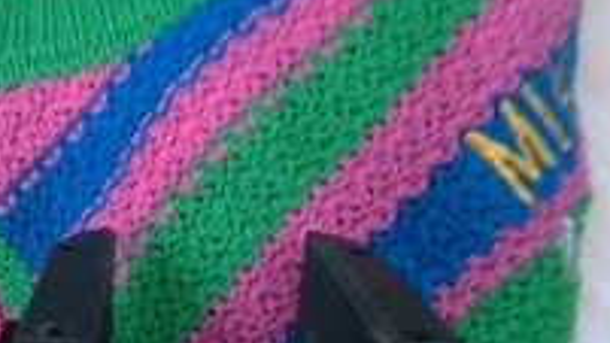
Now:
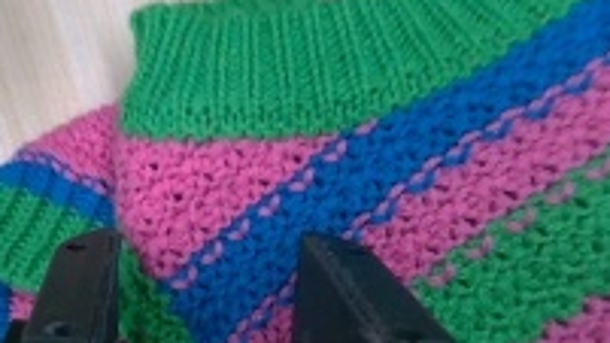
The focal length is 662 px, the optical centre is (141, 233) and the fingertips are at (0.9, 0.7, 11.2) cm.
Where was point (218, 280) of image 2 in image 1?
[38, 202]
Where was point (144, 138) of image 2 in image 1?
out of view
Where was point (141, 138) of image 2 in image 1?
out of view
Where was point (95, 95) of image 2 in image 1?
out of view
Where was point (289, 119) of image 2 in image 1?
[81, 55]
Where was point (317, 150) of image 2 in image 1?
[106, 75]
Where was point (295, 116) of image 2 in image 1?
[85, 51]
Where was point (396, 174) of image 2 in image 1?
[169, 76]
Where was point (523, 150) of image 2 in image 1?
[268, 40]
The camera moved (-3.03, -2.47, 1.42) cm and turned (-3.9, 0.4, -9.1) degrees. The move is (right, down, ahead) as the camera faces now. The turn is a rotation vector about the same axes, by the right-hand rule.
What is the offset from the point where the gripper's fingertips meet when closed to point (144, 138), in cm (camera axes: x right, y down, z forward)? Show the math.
Same point in image 1: out of view, so can't triangulate
Estimated depth ≈ 10.1 cm
Right of the camera = (x − centre x) × depth ÷ focal length = (144 − 141) × 10.1 ÷ 662 = 0.0 cm
Down from the camera = (y − centre y) × depth ÷ focal length = (138 − 233) × 10.1 ÷ 662 = -1.4 cm
From the fingertips = (right, down, depth) − fingertips = (0.0, -1.4, 10.1) − (0.9, 0.7, 11.2) = (-0.9, -2.1, -1.1) cm
Between the fingers? no
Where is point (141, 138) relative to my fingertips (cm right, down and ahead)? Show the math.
Same point in image 1: out of view, so can't triangulate
Estimated depth ≈ 10.2 cm
Right of the camera = (x − centre x) × depth ÷ focal length = (141 − 141) × 10.2 ÷ 662 = 0.0 cm
Down from the camera = (y − centre y) × depth ÷ focal length = (138 − 233) × 10.2 ÷ 662 = -1.5 cm
From the fingertips = (right, down, depth) − fingertips = (0.0, -1.5, 10.2) − (0.9, 0.7, 11.2) = (-0.9, -2.2, -1.0) cm
Between the fingers? no
